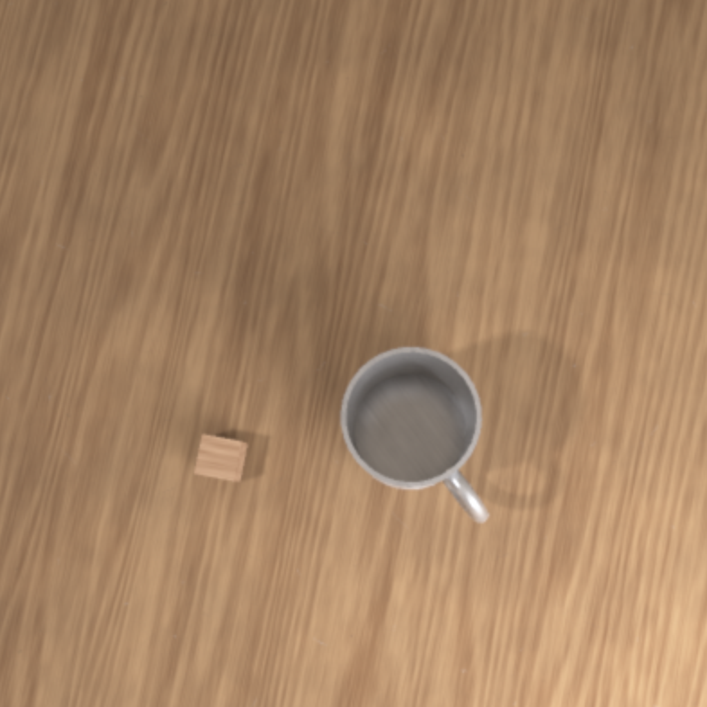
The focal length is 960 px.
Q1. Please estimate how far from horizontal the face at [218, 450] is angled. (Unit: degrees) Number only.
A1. 0

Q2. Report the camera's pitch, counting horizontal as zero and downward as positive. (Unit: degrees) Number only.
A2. 81

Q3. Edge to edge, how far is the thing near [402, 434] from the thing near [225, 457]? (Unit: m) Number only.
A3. 0.07

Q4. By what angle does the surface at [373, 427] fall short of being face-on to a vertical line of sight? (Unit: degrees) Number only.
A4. 0

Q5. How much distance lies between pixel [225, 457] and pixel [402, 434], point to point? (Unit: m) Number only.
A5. 0.12

